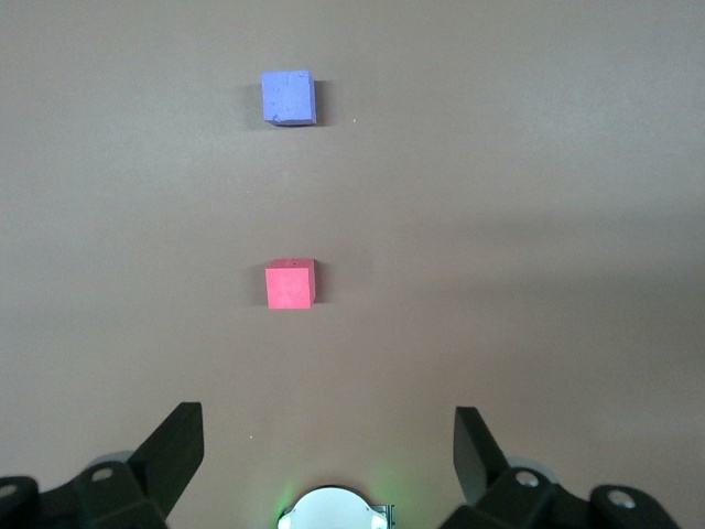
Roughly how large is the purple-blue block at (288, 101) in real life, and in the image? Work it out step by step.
Real size ~ 6.5 cm
Endpoints: (287, 71), (290, 124)
Size in the image = sqrt((290 - 287)**2 + (124 - 71)**2) = 53 px
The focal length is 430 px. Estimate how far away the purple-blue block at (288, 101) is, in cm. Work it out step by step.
Distance from the camera = focal length * real size / size in the image = 430 * 6.5 / 53 = 52.7 cm
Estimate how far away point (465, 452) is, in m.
0.139
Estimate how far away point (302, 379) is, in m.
0.689
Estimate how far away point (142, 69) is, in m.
0.589
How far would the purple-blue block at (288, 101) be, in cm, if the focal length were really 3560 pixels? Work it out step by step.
Distance from the camera = focal length * real size / size in the image = 3560 * 6.5 / 53 = 436.6 cm
